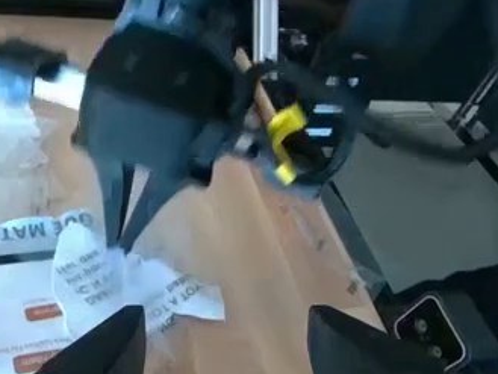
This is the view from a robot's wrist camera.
Lateral offset direction of the wrapper near (103, 271) relative to the TCP: left or right? Answer: left
What is the depth gap between the gripper fingertips and the wrapper near (103, 271), along the approach direction only? Answer: 20.4 cm
